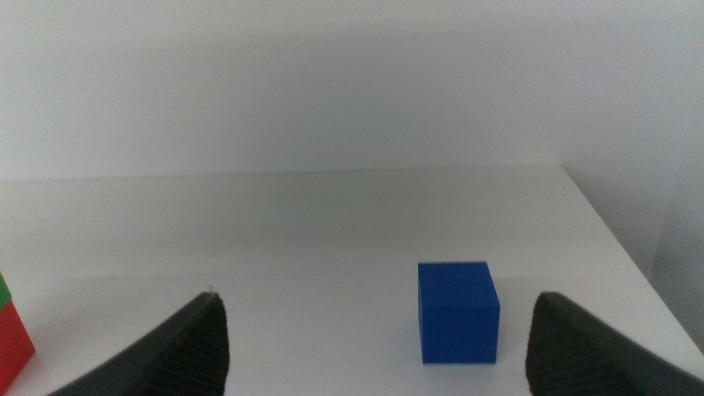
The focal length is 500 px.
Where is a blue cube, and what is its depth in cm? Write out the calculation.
Position in the image: (458, 298)
Opposite edges: (458, 263), (460, 362)
Size in pixels = √((460 - 458)² + (362 - 263)²) = 99 px
Real size ≈ 6.8 cm
Depth = focal length × real size / size in pixels = 500 × 6.8 / 99 = 34.3 cm
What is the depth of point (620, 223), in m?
0.674
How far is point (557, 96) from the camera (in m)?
0.606
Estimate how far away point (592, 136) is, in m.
0.625
